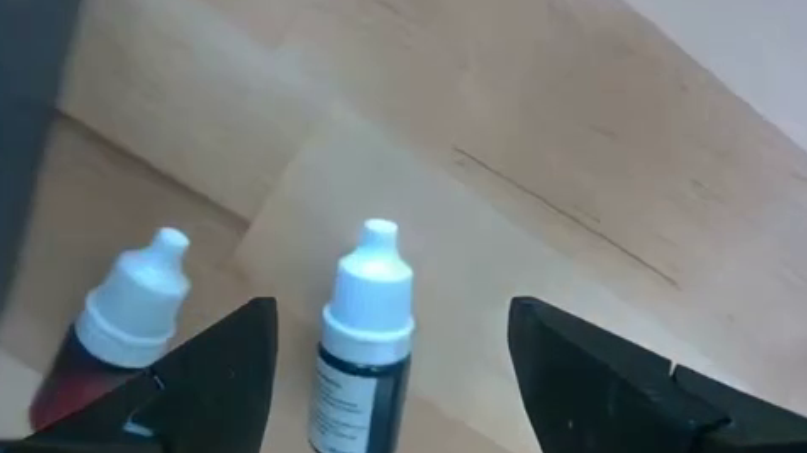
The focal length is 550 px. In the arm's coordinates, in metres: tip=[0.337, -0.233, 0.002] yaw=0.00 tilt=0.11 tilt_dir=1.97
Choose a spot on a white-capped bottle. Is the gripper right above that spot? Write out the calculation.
White-capped bottle: pixel (365, 346)
Spot straight below the gripper: (406, 325)
Error right in the picture ≈ -0.008 m
Error up in the picture ≈ -0.004 m
Picture right, in the arm's axes = (cos(yaw), sin(yaw)) = (cos(0.00), sin(0.00)) = (1.000, 0.000)
Picture up, in the arm's axes = (-sin(yaw), cos(yaw)) = (0.000, 1.000)
Move = error right * picture right + error up * picture up = -0.008 * (1.000, 0.000) + (-0.004) * (0.000, 1.000) = (-0.008, -0.004) m
Target = tip + move = (0.337, -0.233) + (-0.008, -0.004) = (0.329, -0.237) m
Distance to move = sqrt((-0.008)^2 + (-0.004)^2) = 0.009 m
Lined up (within 0.02 m)? 0.009 < 0.02, so yes
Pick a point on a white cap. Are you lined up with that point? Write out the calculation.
White cap: pixel (124, 326)
Spot straight below the gripper: (406, 325)
Error right in the picture ≈ -0.057 m
Error up in the picture ≈ -0.001 m
Picture right, in the arm's axes = (cos(yaw), sin(yaw)) = (cos(0.00), sin(0.00)) = (1.000, 0.000)
Picture up, in the arm's axes = (-sin(yaw), cos(yaw)) = (0.000, 1.000)
Move = error right * picture right + error up * picture up = -0.057 * (1.000, 0.000) + (-0.001) * (0.000, 1.000) = (-0.057, -0.001) m
Target = tip + move = (0.337, -0.233) + (-0.057, -0.001) = (0.280, -0.234) m
Distance to move = sqrt((-0.057)^2 + (-0.001)^2) = 0.057 m
Lined up (within 0.02 m)? 0.057 >= 0.02, so no
